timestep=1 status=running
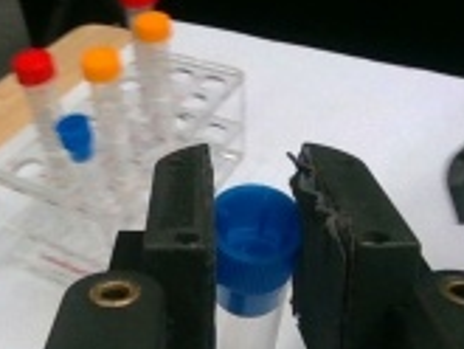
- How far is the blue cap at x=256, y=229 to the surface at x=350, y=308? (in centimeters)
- 2.1 centimeters.
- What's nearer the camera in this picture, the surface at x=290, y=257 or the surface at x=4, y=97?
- The surface at x=290, y=257.
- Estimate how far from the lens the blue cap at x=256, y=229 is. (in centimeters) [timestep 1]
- 9.1 centimeters.
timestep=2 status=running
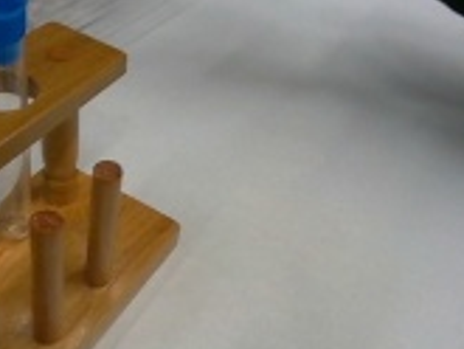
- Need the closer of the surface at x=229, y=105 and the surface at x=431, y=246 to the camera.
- The surface at x=431, y=246.
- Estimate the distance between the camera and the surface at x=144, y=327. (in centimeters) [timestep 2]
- 23.7 centimeters.
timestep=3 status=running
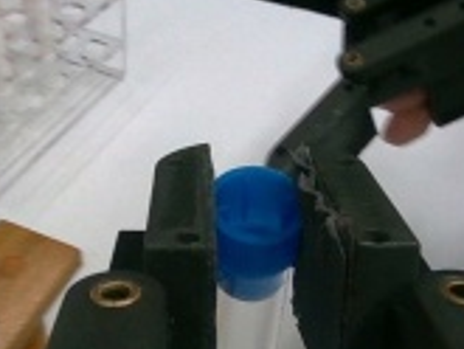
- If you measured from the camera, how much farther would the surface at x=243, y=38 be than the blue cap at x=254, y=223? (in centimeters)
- 42.2 centimeters.
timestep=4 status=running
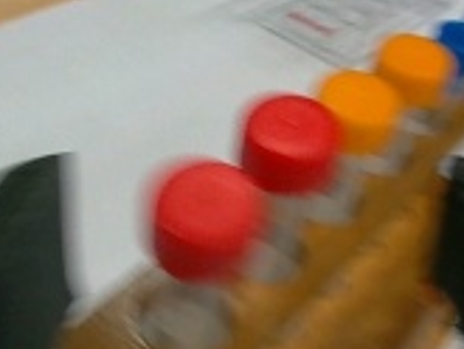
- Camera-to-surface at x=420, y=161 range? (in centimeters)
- 20.0 centimeters.
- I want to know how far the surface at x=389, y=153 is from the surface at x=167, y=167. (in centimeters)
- 14.7 centimeters.
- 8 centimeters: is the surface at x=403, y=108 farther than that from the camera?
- Yes.
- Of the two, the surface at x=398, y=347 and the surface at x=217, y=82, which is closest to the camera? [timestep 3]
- The surface at x=398, y=347.
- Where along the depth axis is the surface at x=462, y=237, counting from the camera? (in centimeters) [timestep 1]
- 38.1 centimeters.
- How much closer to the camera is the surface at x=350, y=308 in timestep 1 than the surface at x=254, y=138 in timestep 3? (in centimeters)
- 33.7 centimeters.
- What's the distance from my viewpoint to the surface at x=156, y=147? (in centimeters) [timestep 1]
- 34.6 centimeters.
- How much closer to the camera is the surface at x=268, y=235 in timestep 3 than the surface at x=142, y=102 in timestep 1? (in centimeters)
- 29.2 centimeters.
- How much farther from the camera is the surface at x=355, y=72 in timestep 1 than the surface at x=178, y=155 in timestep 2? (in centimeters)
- 21.9 centimeters.
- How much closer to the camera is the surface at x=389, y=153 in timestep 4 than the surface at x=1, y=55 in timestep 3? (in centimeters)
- 15.0 centimeters.
